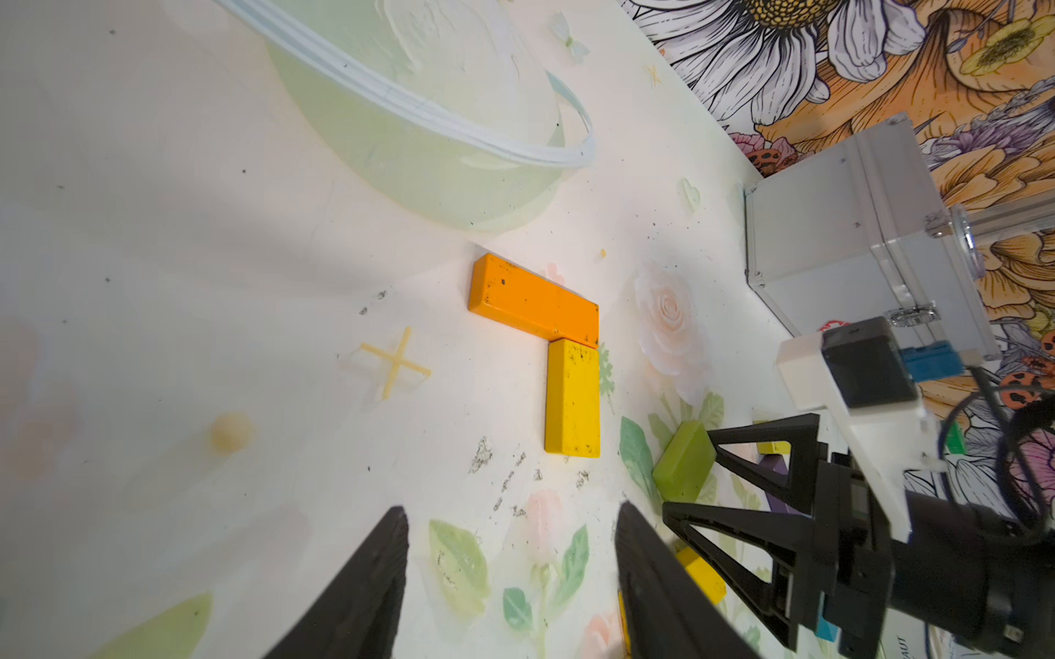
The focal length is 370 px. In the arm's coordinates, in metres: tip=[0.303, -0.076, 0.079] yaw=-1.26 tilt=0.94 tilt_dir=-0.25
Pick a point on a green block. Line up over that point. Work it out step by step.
Green block: at (682, 470)
Spot straight below the gripper: (407, 491)
Error right in the picture ≈ 0.193 m
Error up in the picture ≈ -0.002 m
Picture right, in the arm's axes = (cos(yaw), sin(yaw)) = (cos(-1.26), sin(-1.26)) = (0.306, -0.952)
Picture up, in the arm's axes = (-sin(yaw), cos(yaw)) = (0.952, 0.306)
Move = error right · picture right + error up · picture up = 0.193 · (0.306, -0.952) + (-0.002) · (0.952, 0.306) = (0.057, -0.184) m
New position = tip + move = (0.303, -0.076) + (0.057, -0.184) = (0.360, -0.260) m
Distance to move = √(0.057² + (-0.184)²) = 0.193 m
Lined up before the move (within 0.02 m)? 0.193 ≥ 0.02, so no
